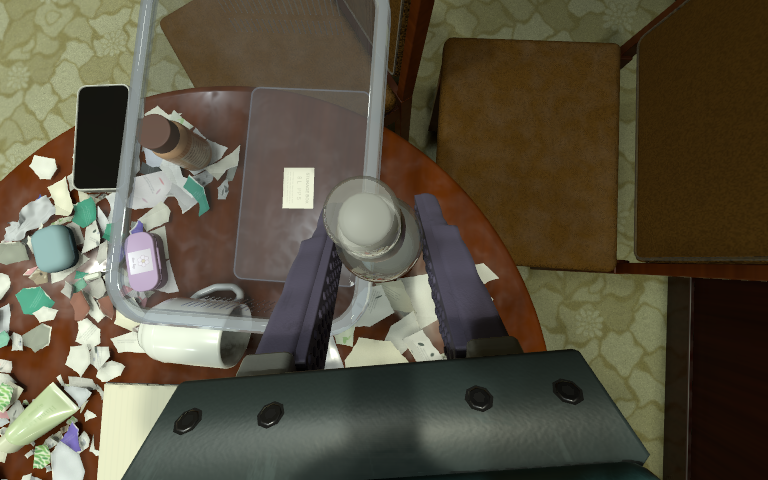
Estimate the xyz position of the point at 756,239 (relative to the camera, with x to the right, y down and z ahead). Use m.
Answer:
(0.530, -0.001, 0.443)

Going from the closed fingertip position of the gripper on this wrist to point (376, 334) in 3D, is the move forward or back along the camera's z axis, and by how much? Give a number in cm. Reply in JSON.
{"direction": "forward", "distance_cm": 23.9}

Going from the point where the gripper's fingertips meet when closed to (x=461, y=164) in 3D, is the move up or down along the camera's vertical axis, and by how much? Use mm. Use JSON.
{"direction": "up", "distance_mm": 156}

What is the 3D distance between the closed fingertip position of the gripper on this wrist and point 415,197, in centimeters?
2.1

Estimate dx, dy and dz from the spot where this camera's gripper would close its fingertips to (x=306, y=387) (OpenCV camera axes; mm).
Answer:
(-13, 43, -108)

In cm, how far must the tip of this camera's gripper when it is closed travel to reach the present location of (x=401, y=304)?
25.7

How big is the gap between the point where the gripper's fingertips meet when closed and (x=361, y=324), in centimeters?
27.2

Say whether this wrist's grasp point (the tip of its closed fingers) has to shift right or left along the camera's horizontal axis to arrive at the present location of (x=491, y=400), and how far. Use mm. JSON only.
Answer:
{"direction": "right", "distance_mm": 21}

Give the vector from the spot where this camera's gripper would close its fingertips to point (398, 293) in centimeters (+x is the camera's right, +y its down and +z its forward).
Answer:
(2.1, 8.4, 23.6)

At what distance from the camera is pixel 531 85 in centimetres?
71.2

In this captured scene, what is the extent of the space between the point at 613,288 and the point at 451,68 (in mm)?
973

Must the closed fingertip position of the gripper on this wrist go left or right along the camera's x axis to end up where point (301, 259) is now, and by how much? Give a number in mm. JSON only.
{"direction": "left", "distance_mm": 29}

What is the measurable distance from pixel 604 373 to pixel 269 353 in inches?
54.59

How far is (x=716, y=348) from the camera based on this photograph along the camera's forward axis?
0.943 m

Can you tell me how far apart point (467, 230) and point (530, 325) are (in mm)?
145

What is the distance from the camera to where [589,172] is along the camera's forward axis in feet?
2.270

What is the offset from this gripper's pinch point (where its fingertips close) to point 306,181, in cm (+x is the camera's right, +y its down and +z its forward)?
(-10.3, -6.5, 25.5)

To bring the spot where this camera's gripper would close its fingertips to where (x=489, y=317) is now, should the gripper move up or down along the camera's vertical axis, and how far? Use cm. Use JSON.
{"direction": "down", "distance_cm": 3.5}

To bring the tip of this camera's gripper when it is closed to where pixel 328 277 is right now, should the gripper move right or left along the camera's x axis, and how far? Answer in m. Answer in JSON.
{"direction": "left", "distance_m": 0.018}

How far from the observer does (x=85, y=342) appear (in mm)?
423
